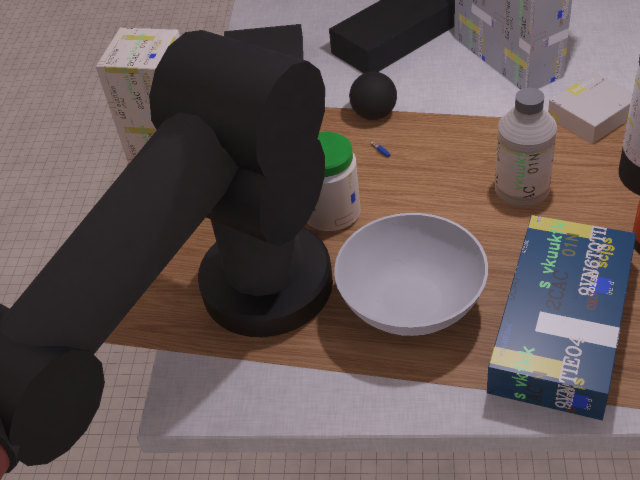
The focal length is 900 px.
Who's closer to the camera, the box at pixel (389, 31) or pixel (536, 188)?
Pixel (536, 188)
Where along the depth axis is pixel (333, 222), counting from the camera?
102.1 cm
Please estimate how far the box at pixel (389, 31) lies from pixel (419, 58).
5.9 cm
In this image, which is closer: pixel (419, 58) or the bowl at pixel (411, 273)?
The bowl at pixel (411, 273)
